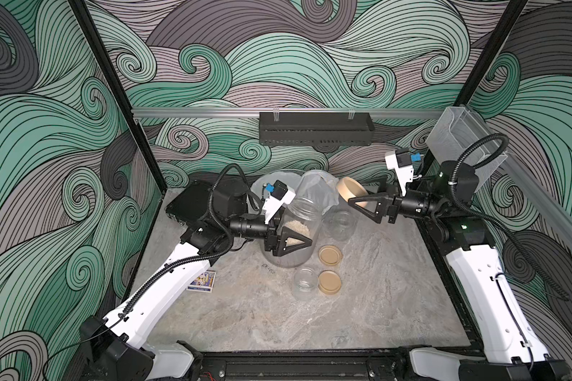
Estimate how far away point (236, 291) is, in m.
0.920
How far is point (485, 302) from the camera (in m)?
0.420
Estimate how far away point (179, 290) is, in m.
0.471
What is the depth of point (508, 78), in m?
0.766
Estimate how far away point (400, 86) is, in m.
0.915
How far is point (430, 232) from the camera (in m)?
0.509
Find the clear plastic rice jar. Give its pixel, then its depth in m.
(342, 225), 0.995 m
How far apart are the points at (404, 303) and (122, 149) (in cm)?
113.8
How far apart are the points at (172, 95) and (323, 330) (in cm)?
96.2
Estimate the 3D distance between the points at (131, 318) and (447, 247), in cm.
55.8
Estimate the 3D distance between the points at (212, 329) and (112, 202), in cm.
54.7
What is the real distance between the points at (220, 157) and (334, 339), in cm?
84.0
